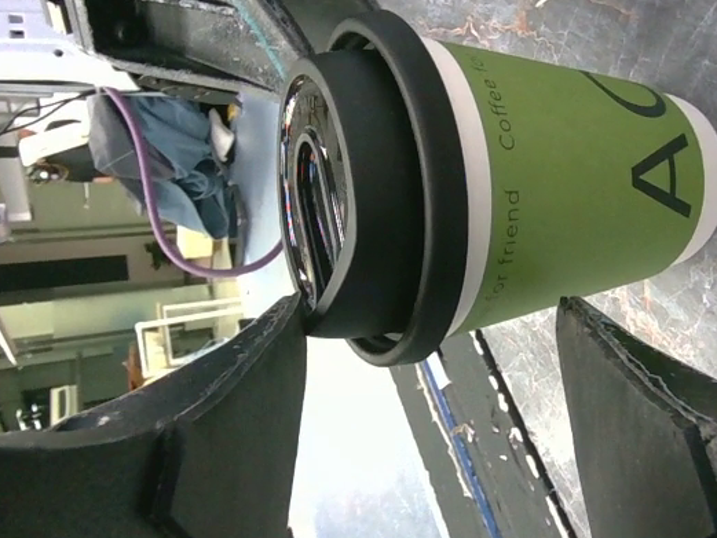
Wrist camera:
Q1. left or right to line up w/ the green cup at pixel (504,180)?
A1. Right for the green cup at pixel (504,180).

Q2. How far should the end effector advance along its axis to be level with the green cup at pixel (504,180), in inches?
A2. Still 0.4 inches.

